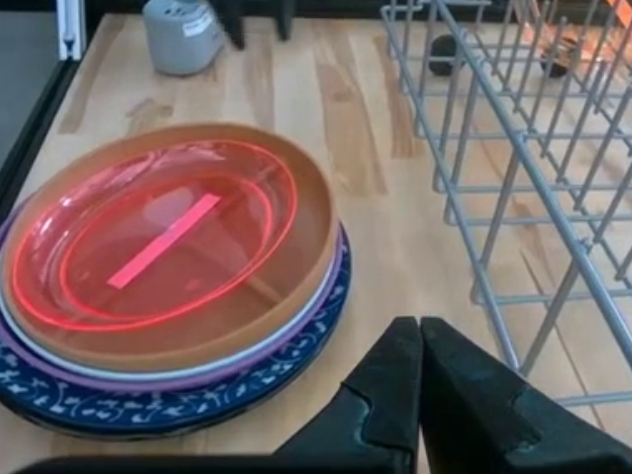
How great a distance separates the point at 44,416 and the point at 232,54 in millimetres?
432

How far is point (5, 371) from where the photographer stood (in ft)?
0.912

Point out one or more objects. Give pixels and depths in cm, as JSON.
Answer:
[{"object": "speckled blue bottom plate", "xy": [145, 404], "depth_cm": 26.6}]

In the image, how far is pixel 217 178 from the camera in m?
0.357

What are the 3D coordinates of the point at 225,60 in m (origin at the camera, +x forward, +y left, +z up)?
(0.585, 0.092, 0.183)

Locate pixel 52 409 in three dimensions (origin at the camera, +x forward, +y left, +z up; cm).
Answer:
(26.6, 12.1, -8.0)

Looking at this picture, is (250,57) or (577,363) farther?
(250,57)

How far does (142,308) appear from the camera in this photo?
0.287 meters

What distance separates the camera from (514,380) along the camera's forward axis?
7.4 cm

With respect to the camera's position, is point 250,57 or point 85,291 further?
point 250,57

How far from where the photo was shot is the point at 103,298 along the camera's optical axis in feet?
0.966

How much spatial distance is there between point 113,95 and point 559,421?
1.763 ft

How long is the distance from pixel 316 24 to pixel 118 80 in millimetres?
241

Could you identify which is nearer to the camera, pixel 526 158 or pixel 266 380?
pixel 526 158

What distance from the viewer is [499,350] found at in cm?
32.6

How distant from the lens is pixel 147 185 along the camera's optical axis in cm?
36.1

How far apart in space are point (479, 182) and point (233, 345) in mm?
271

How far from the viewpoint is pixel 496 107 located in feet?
0.800
